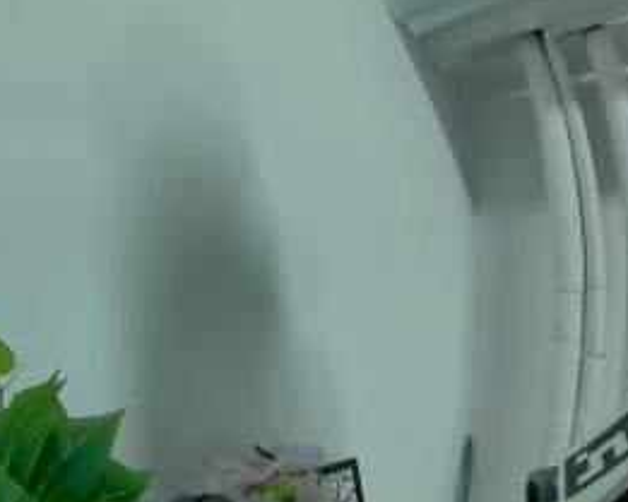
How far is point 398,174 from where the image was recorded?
85.0cm

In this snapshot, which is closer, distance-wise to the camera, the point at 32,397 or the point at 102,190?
the point at 32,397

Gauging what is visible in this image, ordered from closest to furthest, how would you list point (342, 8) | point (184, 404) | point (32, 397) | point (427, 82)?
1. point (32, 397)
2. point (184, 404)
3. point (342, 8)
4. point (427, 82)

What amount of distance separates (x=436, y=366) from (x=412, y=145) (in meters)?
0.553

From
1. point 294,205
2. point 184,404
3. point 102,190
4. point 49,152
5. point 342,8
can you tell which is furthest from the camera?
point 342,8

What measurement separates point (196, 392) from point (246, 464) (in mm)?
103

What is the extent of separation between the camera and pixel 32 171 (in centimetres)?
27.3

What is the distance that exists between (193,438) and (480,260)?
115.5cm

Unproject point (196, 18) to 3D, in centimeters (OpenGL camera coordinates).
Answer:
(-14.2, 33.2, -46.1)

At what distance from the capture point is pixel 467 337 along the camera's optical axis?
3.748 feet

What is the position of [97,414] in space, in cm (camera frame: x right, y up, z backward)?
(-20.5, -15.7, -28.3)

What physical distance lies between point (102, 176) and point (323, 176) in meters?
0.373

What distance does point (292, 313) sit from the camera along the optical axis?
52.2 cm

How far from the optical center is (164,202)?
383 mm

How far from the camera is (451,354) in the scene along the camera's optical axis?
3.331 ft

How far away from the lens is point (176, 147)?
406 mm

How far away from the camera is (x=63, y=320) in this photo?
27.5 cm

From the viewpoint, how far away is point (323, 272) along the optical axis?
590 mm

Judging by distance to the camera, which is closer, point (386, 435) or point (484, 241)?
point (386, 435)

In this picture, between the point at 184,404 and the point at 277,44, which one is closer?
the point at 184,404

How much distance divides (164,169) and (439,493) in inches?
44.37

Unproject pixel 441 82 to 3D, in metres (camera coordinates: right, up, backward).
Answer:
(0.446, 0.569, -1.252)

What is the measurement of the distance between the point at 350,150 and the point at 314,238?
0.719 ft
